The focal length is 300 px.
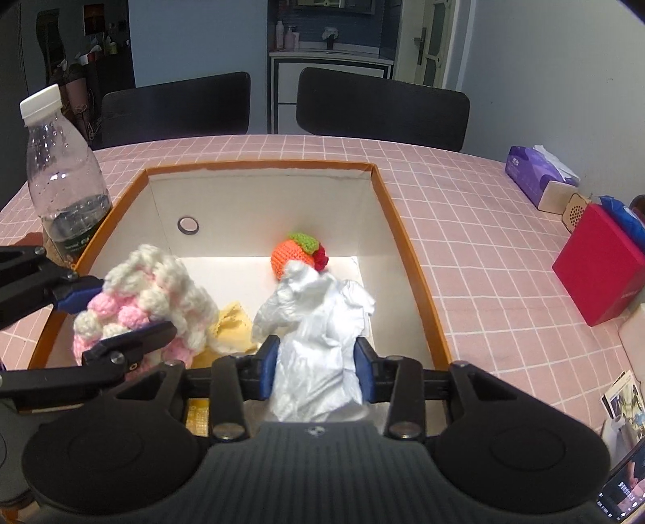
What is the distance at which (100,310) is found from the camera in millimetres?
124

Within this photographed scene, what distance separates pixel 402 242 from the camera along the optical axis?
0.596ft

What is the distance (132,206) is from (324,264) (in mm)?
182

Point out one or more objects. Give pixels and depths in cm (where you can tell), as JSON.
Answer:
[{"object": "crocheted orange fruit", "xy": [296, 258]}, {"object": "orange-rimmed white box", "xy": [386, 210], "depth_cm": 21.0}, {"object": "crumpled white plastic bag", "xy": [318, 343]}]

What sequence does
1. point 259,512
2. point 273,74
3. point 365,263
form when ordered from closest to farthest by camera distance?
1. point 259,512
2. point 365,263
3. point 273,74

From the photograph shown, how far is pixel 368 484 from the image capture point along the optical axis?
1.69 inches

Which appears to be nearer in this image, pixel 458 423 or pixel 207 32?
pixel 458 423

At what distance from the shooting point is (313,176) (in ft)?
0.815

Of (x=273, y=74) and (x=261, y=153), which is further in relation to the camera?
(x=273, y=74)

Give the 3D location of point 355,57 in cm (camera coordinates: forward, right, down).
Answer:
(148.3, 22.1, -129.7)

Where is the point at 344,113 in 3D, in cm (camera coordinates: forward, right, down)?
(60.4, 5.7, -35.3)

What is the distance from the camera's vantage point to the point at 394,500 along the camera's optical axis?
0.126ft

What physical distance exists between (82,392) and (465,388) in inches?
5.41

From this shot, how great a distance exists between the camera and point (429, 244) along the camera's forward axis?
1.146 ft

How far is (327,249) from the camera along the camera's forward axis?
31.1 cm

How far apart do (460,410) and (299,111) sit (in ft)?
2.274

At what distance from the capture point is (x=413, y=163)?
506 millimetres

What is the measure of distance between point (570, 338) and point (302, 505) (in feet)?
1.204
